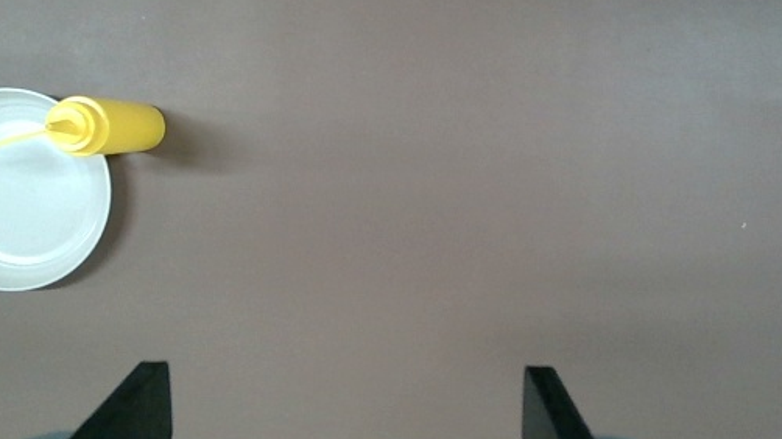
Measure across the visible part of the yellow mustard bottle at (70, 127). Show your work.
Actual size ≈ 4.5 cm
Opposite edges: (70, 97), (70, 154)
Size in pixels = 154 − 97 = 57 px
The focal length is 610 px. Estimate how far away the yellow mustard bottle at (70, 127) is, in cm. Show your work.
Depth = focal length × actual size / size in pixels = 610 × 4.5 / 57 = 48.2 cm
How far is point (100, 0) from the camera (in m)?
0.602
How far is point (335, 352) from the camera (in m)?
0.620
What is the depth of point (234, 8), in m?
0.603
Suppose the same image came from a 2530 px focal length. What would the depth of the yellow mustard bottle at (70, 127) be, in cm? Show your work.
Depth = focal length × actual size / size in pixels = 2530 × 4.5 / 57 = 199.7 cm
